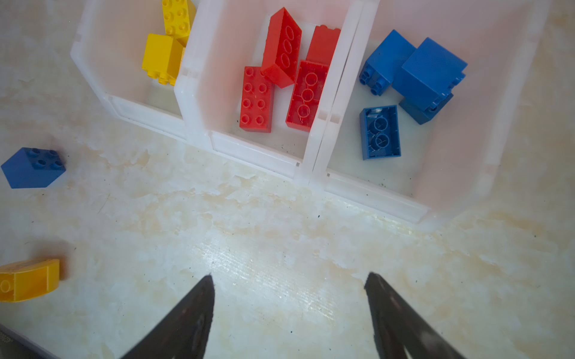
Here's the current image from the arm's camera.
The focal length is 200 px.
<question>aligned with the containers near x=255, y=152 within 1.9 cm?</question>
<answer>No</answer>
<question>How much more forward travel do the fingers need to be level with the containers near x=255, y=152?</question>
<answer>12.3 cm</answer>
